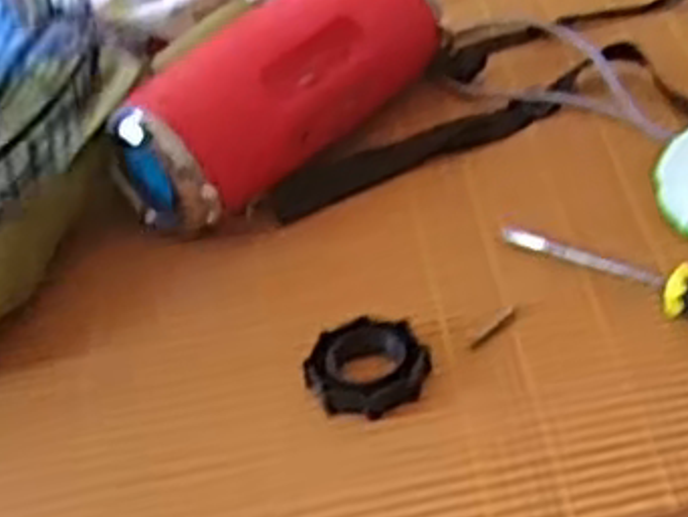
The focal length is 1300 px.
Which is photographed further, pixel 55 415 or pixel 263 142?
pixel 263 142

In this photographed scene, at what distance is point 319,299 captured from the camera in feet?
2.101

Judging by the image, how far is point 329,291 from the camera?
25.33 inches

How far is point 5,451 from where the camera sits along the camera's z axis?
0.586 m

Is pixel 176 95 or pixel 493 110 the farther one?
pixel 493 110

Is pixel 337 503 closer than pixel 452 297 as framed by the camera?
Yes

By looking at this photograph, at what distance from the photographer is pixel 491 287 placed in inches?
24.69

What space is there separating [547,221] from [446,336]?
0.101 m

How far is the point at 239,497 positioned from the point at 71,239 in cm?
21.8

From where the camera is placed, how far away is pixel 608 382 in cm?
56.8

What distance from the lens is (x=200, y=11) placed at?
2.723 feet

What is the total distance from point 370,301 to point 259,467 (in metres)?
0.105

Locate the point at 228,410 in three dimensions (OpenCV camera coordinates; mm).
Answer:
(-49, 66, 591)

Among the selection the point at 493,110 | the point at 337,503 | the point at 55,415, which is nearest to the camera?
the point at 337,503

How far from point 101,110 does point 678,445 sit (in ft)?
1.100

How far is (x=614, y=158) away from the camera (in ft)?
2.276

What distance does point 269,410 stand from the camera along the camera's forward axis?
586mm

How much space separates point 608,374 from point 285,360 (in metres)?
0.147

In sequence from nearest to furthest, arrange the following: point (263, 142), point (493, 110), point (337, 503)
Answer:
1. point (337, 503)
2. point (263, 142)
3. point (493, 110)

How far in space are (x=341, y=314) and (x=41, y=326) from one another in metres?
0.147

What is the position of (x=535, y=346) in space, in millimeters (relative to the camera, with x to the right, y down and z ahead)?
(87, 40, 593)

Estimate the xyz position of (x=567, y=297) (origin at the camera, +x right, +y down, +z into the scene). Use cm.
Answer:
(10.6, 1.9, 61.1)

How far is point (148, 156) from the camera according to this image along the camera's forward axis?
676mm
